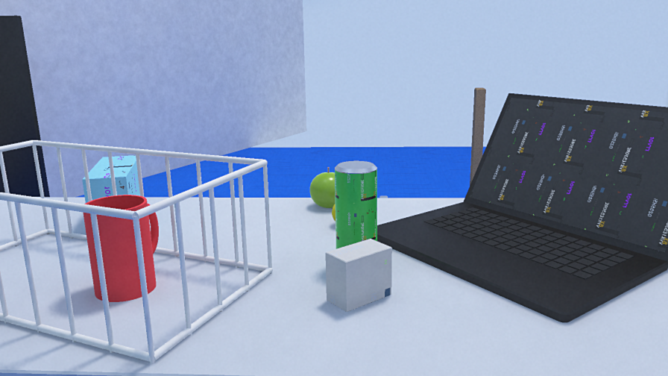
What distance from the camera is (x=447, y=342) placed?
547mm

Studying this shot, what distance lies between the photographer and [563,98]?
0.883 metres

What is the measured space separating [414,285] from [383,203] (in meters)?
0.335

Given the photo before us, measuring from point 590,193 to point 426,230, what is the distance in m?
0.238

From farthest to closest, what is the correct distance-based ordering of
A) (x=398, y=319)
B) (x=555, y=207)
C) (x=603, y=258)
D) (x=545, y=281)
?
(x=555, y=207) > (x=603, y=258) > (x=545, y=281) > (x=398, y=319)

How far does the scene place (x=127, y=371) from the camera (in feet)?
1.669

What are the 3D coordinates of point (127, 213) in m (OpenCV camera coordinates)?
(-0.177, 0.022, 0.482)

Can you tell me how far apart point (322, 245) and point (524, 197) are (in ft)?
1.078

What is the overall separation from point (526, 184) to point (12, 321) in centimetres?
71.7

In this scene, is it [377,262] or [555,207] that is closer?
[377,262]

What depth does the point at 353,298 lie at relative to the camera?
1.998 feet

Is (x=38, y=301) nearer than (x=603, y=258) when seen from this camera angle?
Yes

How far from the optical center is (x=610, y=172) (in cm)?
78.7

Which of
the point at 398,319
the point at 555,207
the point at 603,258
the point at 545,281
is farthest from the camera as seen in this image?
the point at 555,207

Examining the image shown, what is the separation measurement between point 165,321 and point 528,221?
0.547 metres

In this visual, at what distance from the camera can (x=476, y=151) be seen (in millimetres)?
2618

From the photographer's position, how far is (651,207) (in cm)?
73.1

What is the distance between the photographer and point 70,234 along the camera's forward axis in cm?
84.3

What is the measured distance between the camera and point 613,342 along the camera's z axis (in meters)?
0.541

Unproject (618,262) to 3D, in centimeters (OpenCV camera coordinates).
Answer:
(35.2, 9.3, 69.3)

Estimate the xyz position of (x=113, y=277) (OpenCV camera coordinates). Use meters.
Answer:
(-0.249, 0.102, 0.633)

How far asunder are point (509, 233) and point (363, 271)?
290 millimetres
